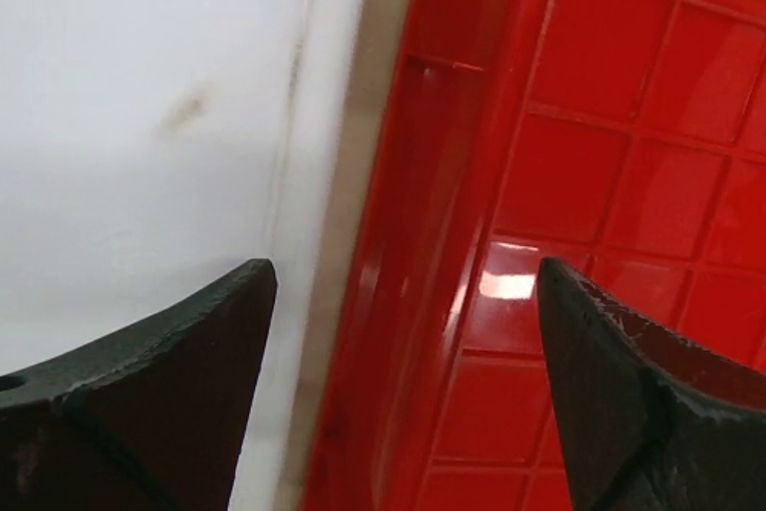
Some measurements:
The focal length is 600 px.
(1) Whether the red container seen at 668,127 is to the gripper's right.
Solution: Yes.
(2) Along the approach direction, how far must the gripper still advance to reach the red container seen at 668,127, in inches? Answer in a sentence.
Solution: The forward offset of the red container seen at 668,127 from the gripper's fingertips along the gripper's pointing direction is 2.0 in.
